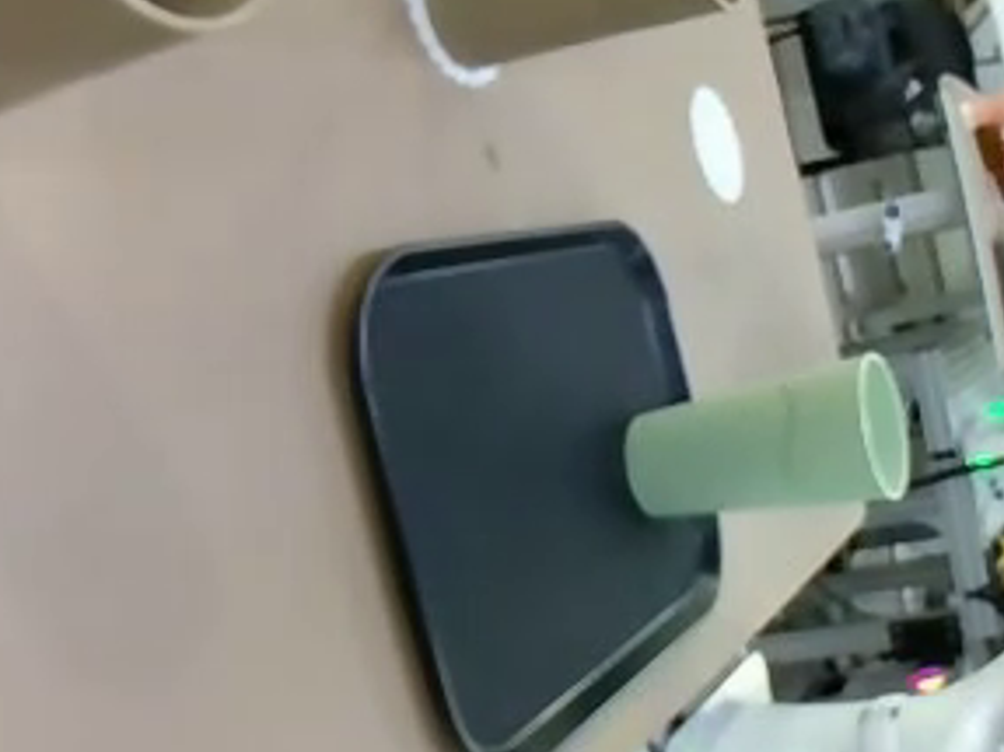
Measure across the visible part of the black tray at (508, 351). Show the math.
Physical size: about 25.7 cm
Edges: (487, 244), (597, 703)
Size in the image = sqrt((597 - 487)^2 + (703 - 244)^2) = 472 px
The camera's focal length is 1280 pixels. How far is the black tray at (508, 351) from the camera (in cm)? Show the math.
Depth = focal length * physical size / size in the image = 1280 * 25.7 / 472 = 69.7 cm
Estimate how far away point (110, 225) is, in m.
0.437
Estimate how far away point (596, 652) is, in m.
0.710
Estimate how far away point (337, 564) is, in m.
0.525
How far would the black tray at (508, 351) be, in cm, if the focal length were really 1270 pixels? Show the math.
Depth = focal length * physical size / size in the image = 1270 * 25.7 / 472 = 69.2 cm
